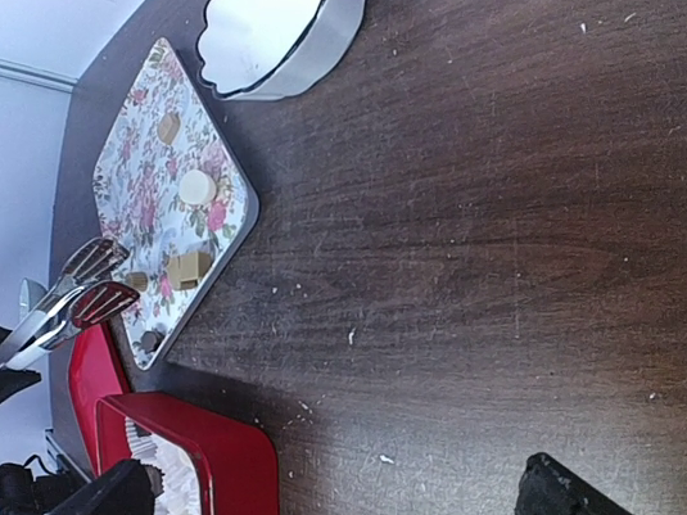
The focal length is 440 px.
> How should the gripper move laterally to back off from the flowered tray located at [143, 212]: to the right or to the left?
Right
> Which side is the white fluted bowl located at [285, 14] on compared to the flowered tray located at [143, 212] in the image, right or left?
Right
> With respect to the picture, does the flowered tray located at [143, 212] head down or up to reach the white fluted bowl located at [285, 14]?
Up
